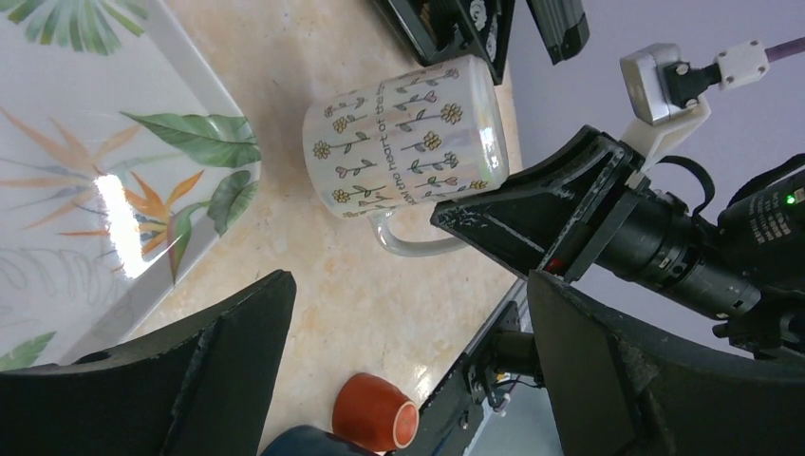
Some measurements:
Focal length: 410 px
<question>Would the tray at column 129, row 154 get closer to the centre if the camera's view shifted left?
[A] yes
[B] no</question>
<answer>[A]</answer>
<question>Which half of the photo, right or left, would you crop off to get rid of the part of the tray at column 129, row 154?
[A] left
[B] right</question>
<answer>[A]</answer>
